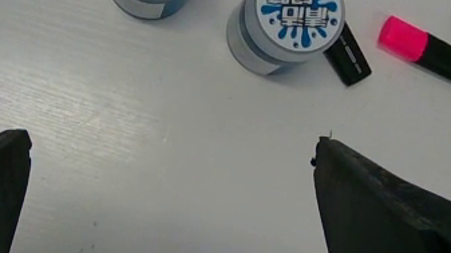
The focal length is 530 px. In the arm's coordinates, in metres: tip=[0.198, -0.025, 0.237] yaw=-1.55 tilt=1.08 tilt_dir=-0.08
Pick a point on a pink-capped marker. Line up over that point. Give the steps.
Pink-capped marker: pixel (411, 43)
Going straight down, the gripper lands at: (123, 172)
Gap right in the image: about 0.219 m
Gap up in the image: about 0.101 m
Image right, in the arm's axes = (cos(yaw), sin(yaw)) = (cos(-1.55), sin(-1.55)) = (0.021, -1.000)
Image up, in the arm's axes = (-sin(yaw), cos(yaw)) = (1.000, 0.021)
Move = gap right * image right + gap up * image up = 0.219 * (0.021, -1.000) + 0.101 * (1.000, 0.021) = (0.106, -0.217) m
Goal = tip + move = (0.198, -0.025) + (0.106, -0.217) = (0.304, -0.242) m
Distance to move = sqrt(0.106^2 + (-0.217)^2) = 0.242 m
Lined up before moving (within 0.02 m)? 0.242 >= 0.02, so no
